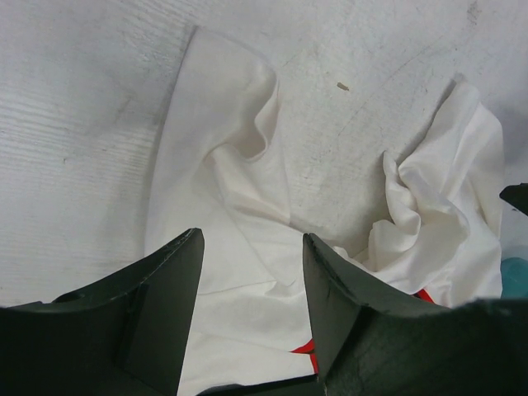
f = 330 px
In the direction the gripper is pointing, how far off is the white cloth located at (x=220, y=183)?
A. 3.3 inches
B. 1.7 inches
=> A
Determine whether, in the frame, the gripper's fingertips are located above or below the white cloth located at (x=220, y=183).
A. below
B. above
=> A
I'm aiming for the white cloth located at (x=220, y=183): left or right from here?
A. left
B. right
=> A
